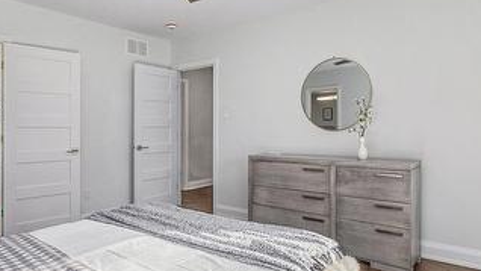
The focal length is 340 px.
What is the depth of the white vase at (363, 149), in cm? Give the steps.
Opposite edges: (363, 136), (363, 160)
Actual size ≈ 22.6 cm
Apparent size = 160 − 136 = 24 px
Depth = focal length × actual size ÷ apparent size = 340 × 22.6 ÷ 24 = 320.2 cm
